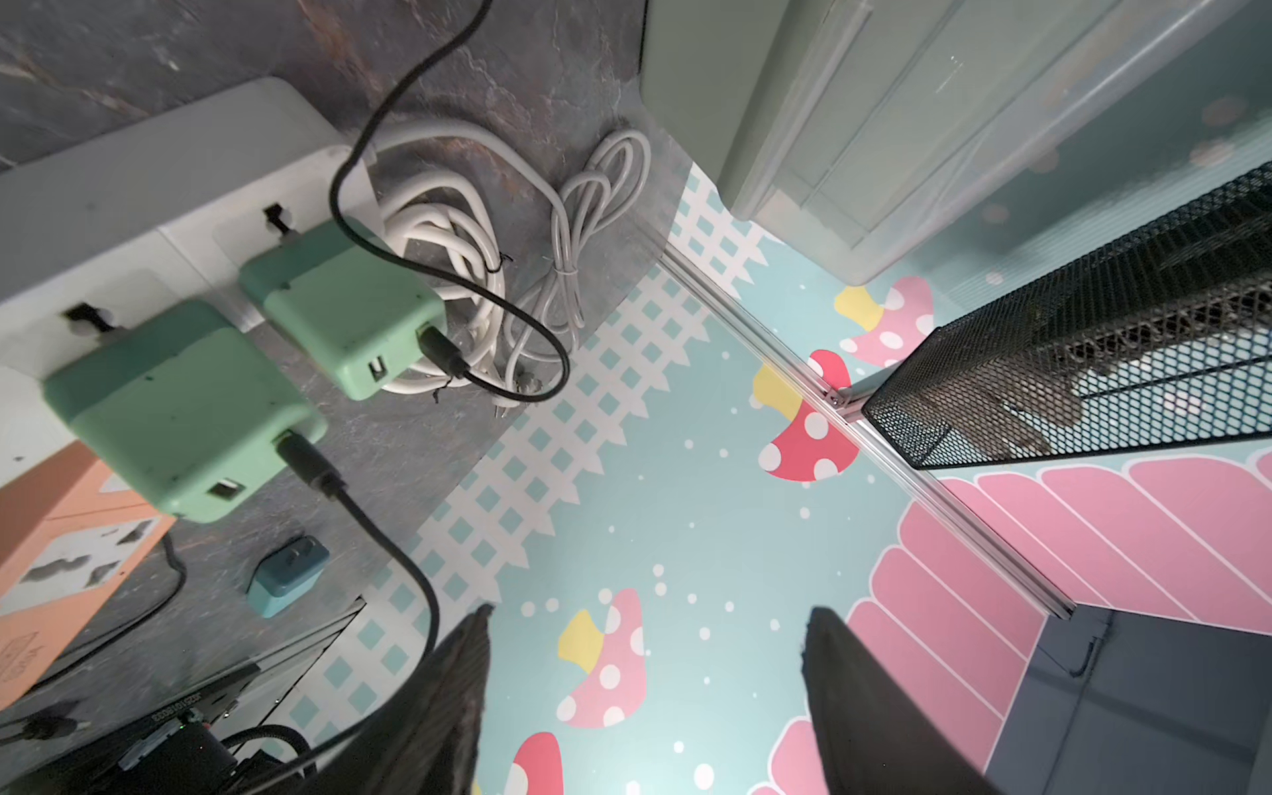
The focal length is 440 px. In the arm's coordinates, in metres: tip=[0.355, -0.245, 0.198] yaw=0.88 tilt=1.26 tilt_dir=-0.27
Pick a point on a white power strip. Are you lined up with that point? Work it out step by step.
White power strip: at (134, 224)
Going straight down, the gripper lands at: (20, 94)
Offset right in the image ≈ -0.010 m (as if seen from straight overhead; perspective puts the point's pixel right of the landing spot)
Offset up in the image ≈ -0.012 m
Image right, in the arm's axes = (cos(yaw), sin(yaw)) = (cos(0.88), sin(0.88)) = (0.637, 0.771)
Image up, in the arm's axes = (-sin(yaw), cos(yaw)) = (-0.771, 0.637)
Move = offset right × image right + offset up × image up = -0.010 × (0.637, 0.771) + (-0.012) × (-0.771, 0.637) = (0.003, -0.015) m
Goal = tip + move = (0.355, -0.245) + (0.003, -0.015) = (0.358, -0.260) m
Distance to move = √(0.003² + (-0.015)²) = 0.015 m
Lined up (within 0.02 m)? 0.015 < 0.02, so yes
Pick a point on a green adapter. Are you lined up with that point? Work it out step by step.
Green adapter: at (355, 310)
Going straight down, the gripper lands at: (20, 94)
Offset right in the image ≈ 0.002 m
Offset up in the image ≈ -0.041 m
Image right, in the arm's axes = (cos(yaw), sin(yaw)) = (cos(0.88), sin(0.88)) = (0.637, 0.771)
Image up, in the arm's axes = (-sin(yaw), cos(yaw)) = (-0.771, 0.637)
Move = offset right × image right + offset up × image up = 0.002 × (0.637, 0.771) + (-0.041) × (-0.771, 0.637) = (0.033, -0.025) m
Goal = tip + move = (0.355, -0.245) + (0.033, -0.025) = (0.388, -0.270) m
Distance to move = √(0.033² + (-0.025)²) = 0.041 m
Lined up (within 0.02 m)? 0.041 ≥ 0.02, so no
